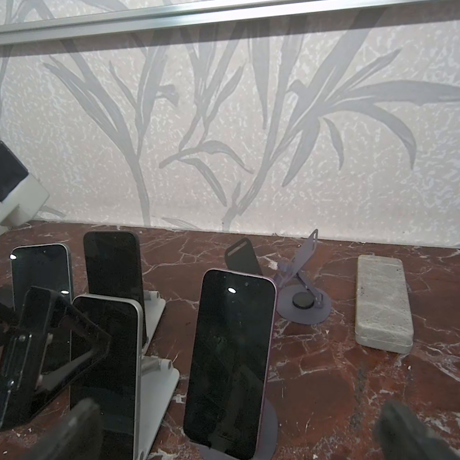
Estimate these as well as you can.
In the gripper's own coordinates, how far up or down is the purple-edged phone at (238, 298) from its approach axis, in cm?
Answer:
8.2 down
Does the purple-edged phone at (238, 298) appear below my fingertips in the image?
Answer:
no
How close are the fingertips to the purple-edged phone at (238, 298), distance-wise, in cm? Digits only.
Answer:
18.2
